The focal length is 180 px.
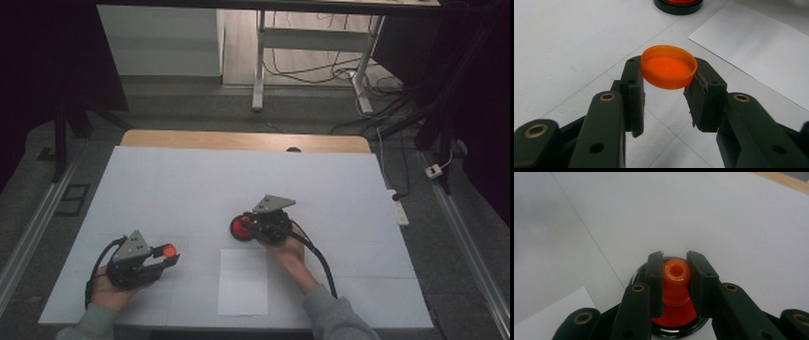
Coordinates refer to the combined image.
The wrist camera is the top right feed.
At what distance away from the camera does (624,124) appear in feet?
0.25

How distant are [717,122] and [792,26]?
22.2 cm

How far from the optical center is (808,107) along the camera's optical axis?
16.7 cm

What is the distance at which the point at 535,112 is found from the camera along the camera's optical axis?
0.14 metres

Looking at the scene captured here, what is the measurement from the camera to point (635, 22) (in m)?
0.22

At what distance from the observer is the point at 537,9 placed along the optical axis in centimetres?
21.8

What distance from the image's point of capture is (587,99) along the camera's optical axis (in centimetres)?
15.5

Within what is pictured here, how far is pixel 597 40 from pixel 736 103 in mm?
169

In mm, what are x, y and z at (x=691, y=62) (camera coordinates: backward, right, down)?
(-104, 18, -12)

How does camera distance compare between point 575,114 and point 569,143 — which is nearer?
point 569,143

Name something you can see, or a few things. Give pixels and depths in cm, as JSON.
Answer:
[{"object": "orange cap", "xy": [668, 66], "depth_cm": 10.2}]

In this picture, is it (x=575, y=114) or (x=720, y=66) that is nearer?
(x=575, y=114)

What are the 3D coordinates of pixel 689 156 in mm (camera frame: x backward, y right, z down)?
(-135, 21, 56)

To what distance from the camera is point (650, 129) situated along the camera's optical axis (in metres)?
0.14

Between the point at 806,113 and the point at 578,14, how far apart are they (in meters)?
0.27

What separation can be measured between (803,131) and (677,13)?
19.7 centimetres

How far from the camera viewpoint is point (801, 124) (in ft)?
0.52
